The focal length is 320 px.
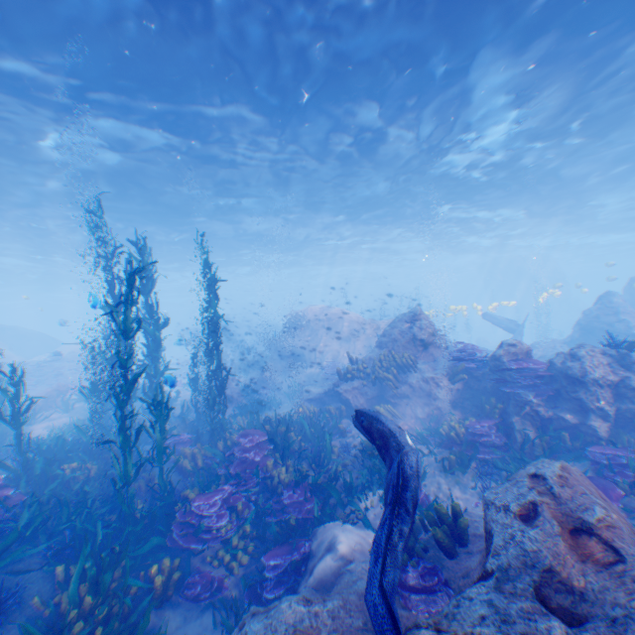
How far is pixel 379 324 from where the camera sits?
21969mm

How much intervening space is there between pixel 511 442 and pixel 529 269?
158 feet

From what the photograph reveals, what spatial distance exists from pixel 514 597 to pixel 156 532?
7.53 m

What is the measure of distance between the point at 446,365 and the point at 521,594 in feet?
25.0

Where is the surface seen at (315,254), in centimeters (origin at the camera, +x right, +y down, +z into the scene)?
(-30, -762, 3838)

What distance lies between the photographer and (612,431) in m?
7.82

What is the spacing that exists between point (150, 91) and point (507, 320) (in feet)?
78.5

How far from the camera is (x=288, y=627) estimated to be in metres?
3.79

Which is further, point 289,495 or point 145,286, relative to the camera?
point 145,286

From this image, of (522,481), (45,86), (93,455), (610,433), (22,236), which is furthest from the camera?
(22,236)

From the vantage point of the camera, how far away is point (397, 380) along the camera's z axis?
10.8m

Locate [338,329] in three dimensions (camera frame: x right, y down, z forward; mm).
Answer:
(1410, 820, 20984)

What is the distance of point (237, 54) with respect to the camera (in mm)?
9711

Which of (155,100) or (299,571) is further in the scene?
(155,100)

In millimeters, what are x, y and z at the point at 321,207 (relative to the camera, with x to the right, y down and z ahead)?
(324, -7964, 23062)

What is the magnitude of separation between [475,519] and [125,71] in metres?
15.1

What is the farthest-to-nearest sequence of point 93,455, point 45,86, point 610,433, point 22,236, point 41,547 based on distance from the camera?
point 22,236 > point 45,86 > point 93,455 > point 610,433 > point 41,547

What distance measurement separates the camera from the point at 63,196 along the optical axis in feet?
61.2

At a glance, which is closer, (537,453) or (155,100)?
(537,453)

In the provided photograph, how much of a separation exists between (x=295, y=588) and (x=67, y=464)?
7.11 meters

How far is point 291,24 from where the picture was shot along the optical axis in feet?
29.1

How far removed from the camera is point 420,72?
1092cm

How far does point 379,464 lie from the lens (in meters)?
8.52
